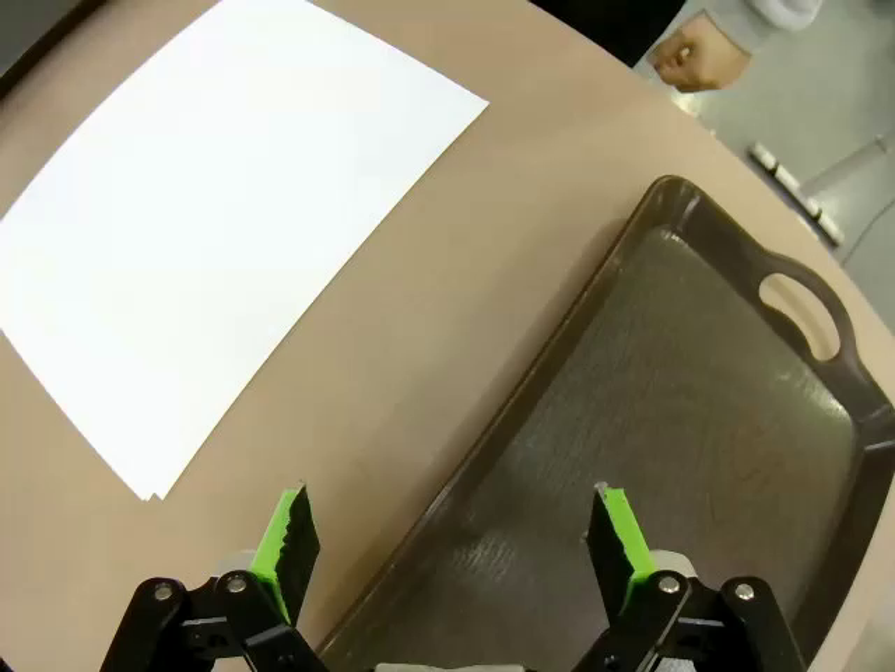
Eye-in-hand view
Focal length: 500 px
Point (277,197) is 0.000 meters above the table.
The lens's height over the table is 0.252 meters.
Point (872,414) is 0.017 meters above the table.
